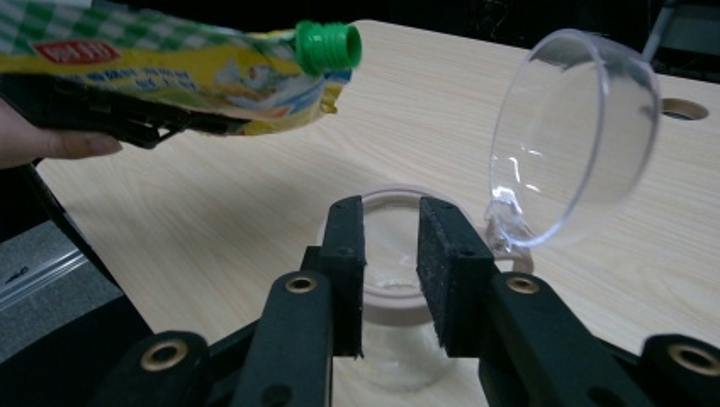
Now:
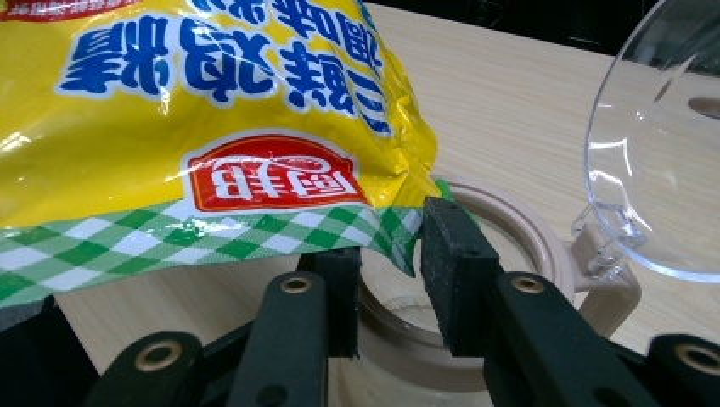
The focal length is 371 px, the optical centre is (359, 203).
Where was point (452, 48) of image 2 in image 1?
[444, 61]
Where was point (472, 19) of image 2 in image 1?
[480, 21]
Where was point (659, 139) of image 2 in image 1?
[536, 156]
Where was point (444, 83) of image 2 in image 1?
[433, 96]
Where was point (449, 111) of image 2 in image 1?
[436, 121]
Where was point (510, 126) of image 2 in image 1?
[488, 134]
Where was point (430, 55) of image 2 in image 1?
[424, 68]
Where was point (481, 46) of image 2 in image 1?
[471, 59]
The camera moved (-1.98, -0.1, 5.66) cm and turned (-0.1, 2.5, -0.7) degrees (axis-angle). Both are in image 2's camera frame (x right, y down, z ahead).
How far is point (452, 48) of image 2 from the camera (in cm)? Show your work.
Match in image 1: (444, 61)
Lens distortion: small
Without the rotation = (444, 61) rotated by (0.1, -2.5, 0.7) degrees = (429, 62)
Shift in x = 429 - 452 = -23 px
Pixels from centre = 429 - 359 = 70 px
Depth = (focal length * move right - pixels from centre * move ahead) / shift = (371 * (-1.98) - 70 * 5.66) / (-23) = (-734.58 - 396.2) / (-23) = -1130.78 / (-23) = 49.2 cm
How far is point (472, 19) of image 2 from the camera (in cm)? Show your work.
Match in image 1: (480, 21)
Lens distortion: small
Without the rotation = (480, 21) rotated by (0.1, -2.5, 0.7) degrees = (465, 24)
Shift in x = 465 - 472 = -7 px, too small to triangulate
Estimated depth: about 179.2 cm
